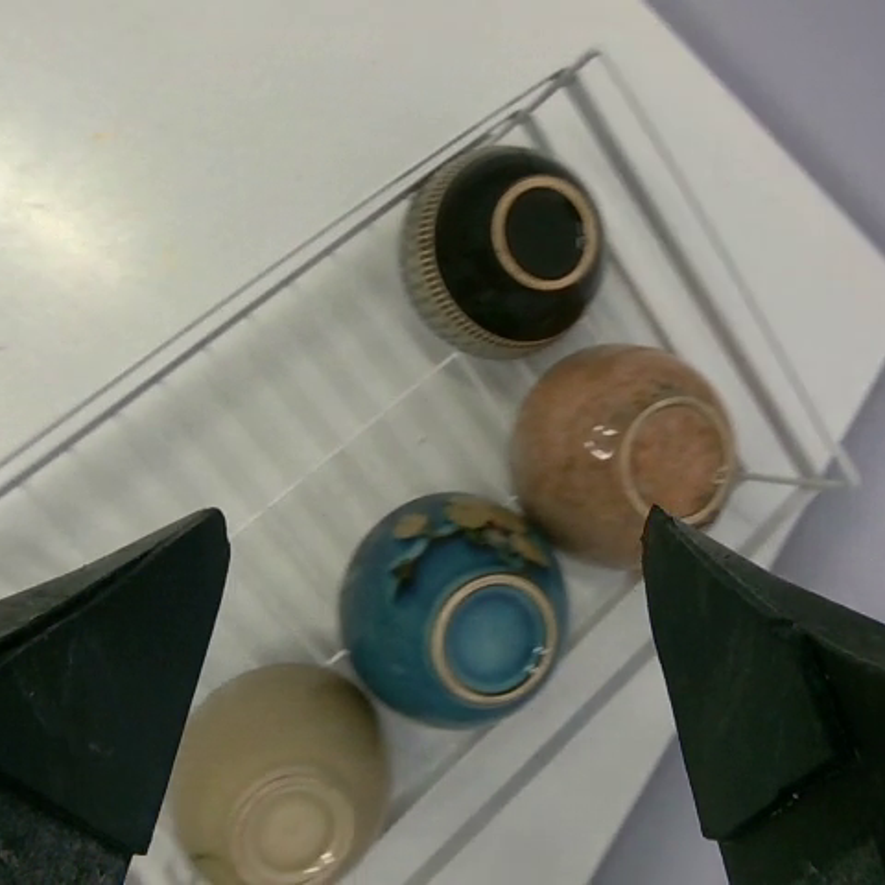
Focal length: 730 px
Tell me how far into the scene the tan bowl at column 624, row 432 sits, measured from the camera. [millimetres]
357

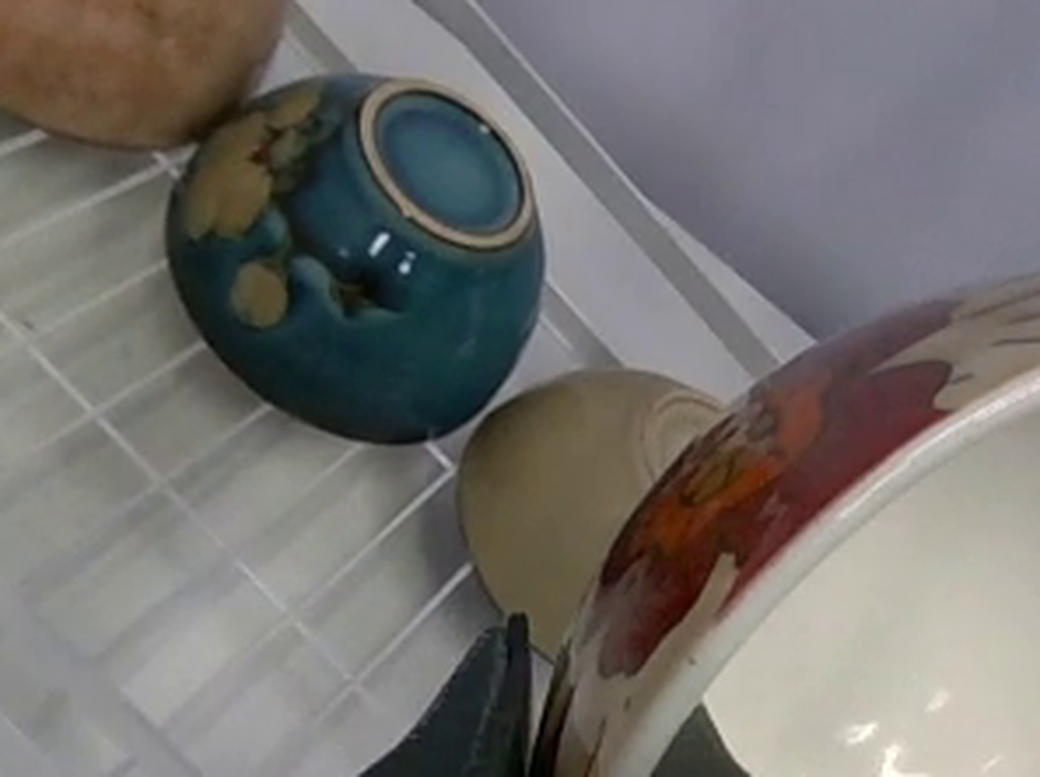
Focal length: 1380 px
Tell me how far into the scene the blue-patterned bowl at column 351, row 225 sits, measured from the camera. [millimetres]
389

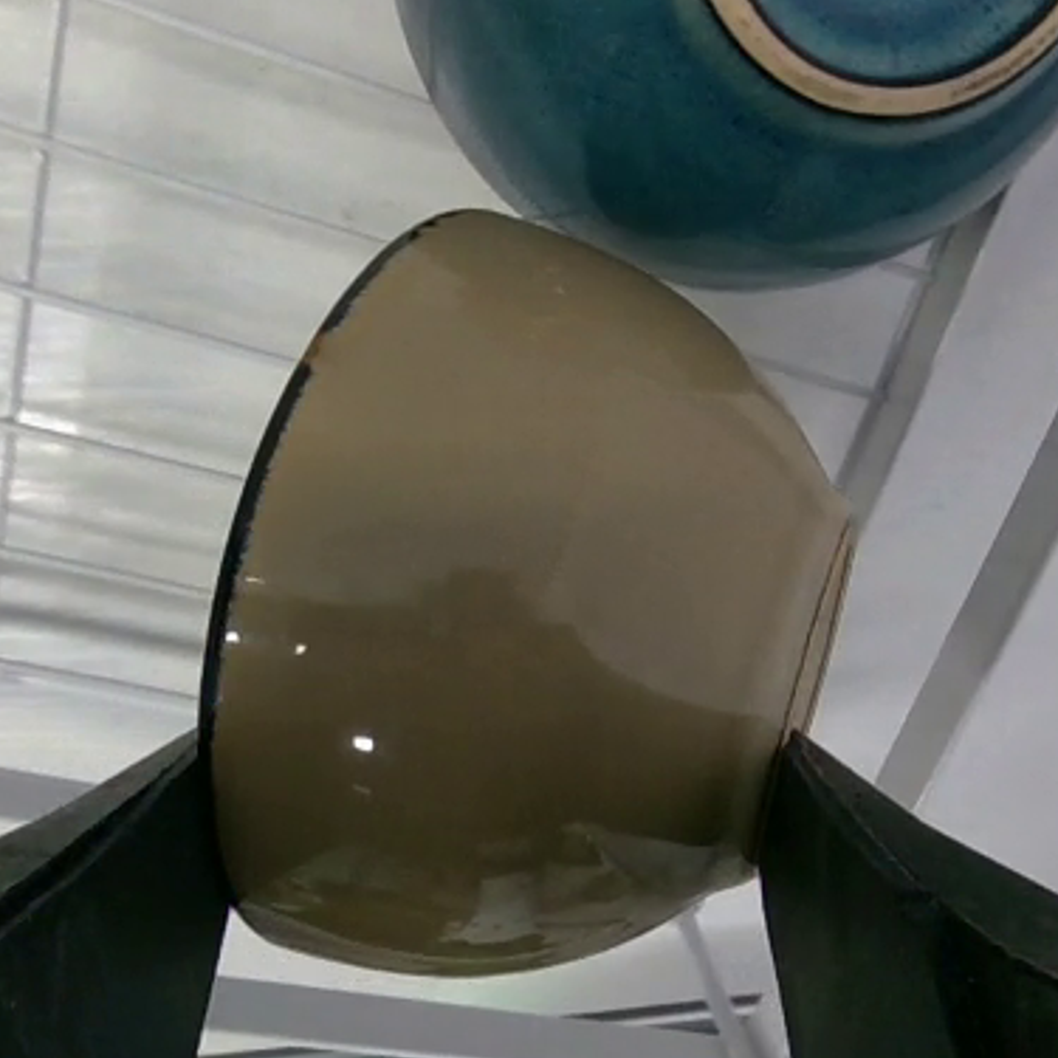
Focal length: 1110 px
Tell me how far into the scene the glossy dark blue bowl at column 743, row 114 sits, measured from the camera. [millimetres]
148

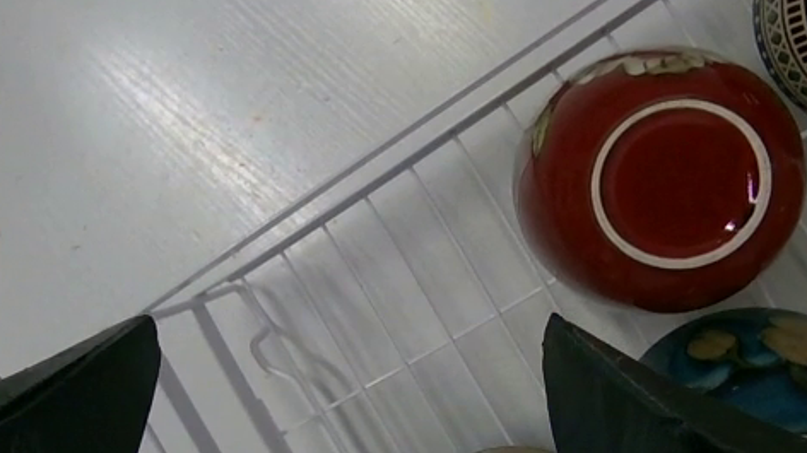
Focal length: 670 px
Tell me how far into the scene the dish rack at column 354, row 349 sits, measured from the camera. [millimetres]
383

